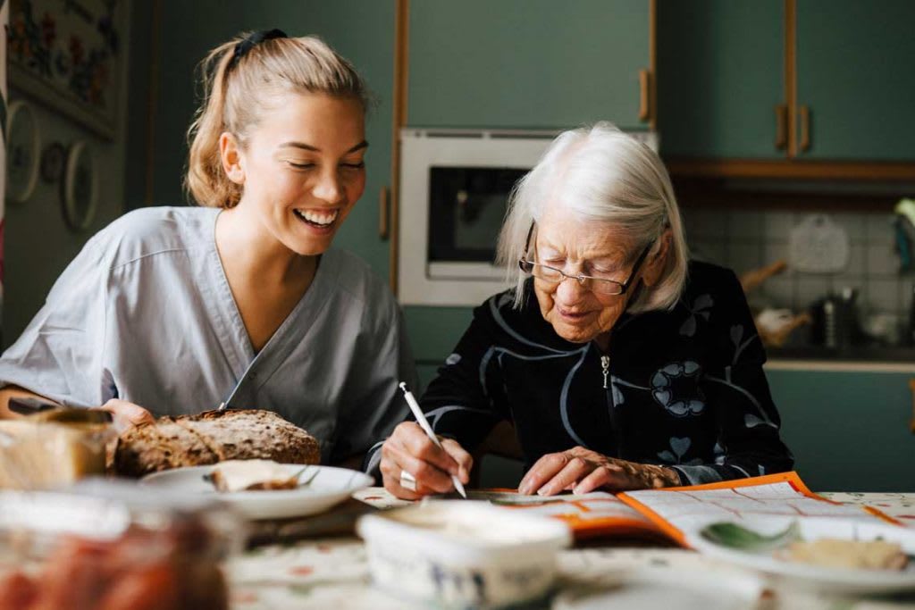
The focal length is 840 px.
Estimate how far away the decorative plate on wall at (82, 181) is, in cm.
235.5
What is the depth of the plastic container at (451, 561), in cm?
57.5
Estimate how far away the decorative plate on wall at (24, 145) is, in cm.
202.1
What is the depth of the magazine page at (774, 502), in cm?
88.5
